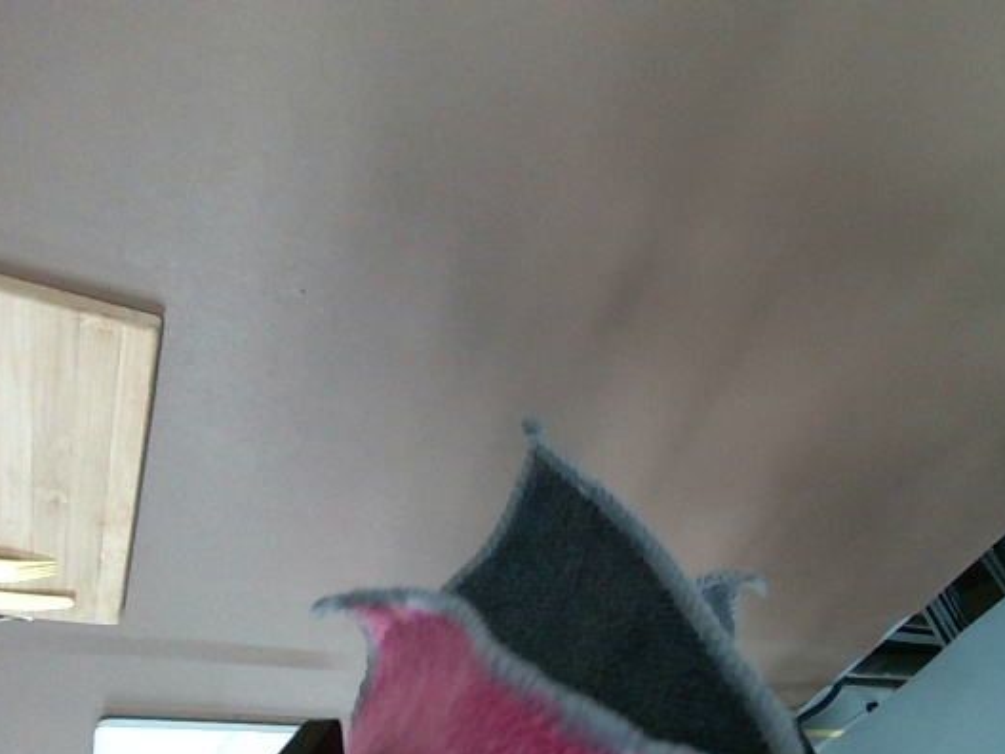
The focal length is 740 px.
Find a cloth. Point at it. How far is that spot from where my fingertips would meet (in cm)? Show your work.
Where the fingertips would meet: pixel (553, 728), depth ≈ 16.4 cm
Cloth: pixel (570, 743), depth ≈ 11.3 cm
Forward = object depth - fingertip depth = 11.3 - 16.4 = -5.1 cm
Right of the fingertips ≈ 0.6 cm
Down from the fingertips ≈ -1.6 cm
Total distance = sqrt(forward^2 + right^2 + down^2) = sqrt((-5.1)^2 + 0.6^2 + (-1.6)^2) = 5.4 cm
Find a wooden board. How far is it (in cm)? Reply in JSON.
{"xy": [71, 357], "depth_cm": 46.0}
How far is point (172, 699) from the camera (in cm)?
76.7
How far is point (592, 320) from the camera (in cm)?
52.8
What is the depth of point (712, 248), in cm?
50.4
